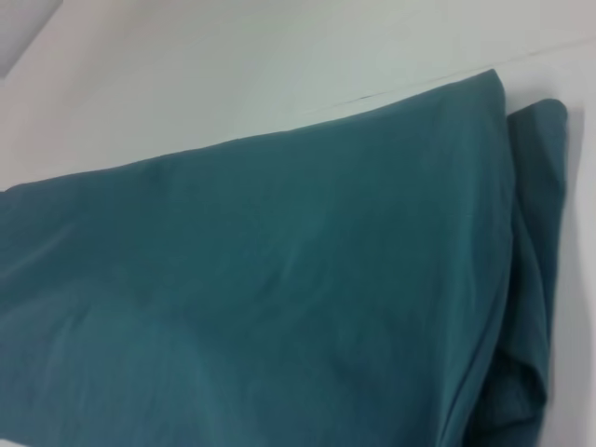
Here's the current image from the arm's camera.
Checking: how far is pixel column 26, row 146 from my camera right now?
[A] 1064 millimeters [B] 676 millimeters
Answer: B
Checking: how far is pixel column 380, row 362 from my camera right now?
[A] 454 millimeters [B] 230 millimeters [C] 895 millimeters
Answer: B
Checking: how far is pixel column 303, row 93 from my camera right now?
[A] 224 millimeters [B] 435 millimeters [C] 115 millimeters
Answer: B
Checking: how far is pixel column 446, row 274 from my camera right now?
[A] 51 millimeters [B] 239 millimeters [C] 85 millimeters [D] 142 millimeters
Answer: B
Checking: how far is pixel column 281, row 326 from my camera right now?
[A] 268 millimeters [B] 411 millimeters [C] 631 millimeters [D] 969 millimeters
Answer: A
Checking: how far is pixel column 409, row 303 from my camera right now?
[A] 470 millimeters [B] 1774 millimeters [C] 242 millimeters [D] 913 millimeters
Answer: C
